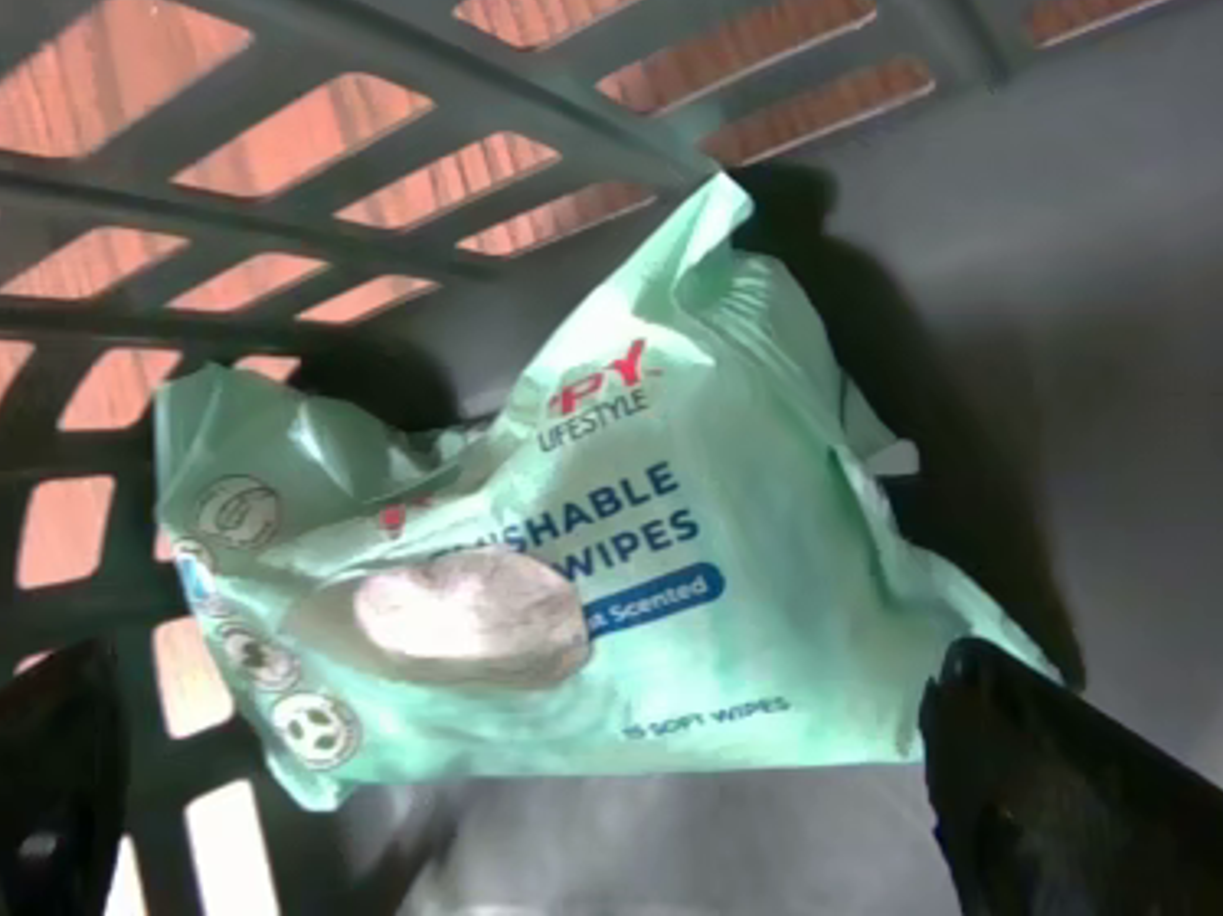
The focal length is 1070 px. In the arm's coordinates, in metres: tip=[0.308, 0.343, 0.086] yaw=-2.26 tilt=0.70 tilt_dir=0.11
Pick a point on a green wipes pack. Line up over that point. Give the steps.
Green wipes pack: pixel (609, 587)
Going straight down, the gripper lands at: (655, 623)
Error right in the image ~ -0.005 m
Error up in the image ~ 0.004 m
Image right, in the arm's axes = (cos(yaw), sin(yaw)) = (cos(-2.26), sin(-2.26)) = (-0.636, -0.772)
Image up, in the arm's axes = (-sin(yaw), cos(yaw)) = (0.772, -0.636)
Move = error right * image right + error up * image up = -0.005 * (-0.636, -0.772) + 0.004 * (0.772, -0.636) = (0.006, 0.001) m
Goal = tip + move = (0.308, 0.343) + (0.006, 0.001) = (0.314, 0.344) m
Distance to move = sqrt(0.006**2 + 0.001**2) = 0.006 m
Lined up before moving (within 0.02 m)? 0.006 < 0.02, so yes
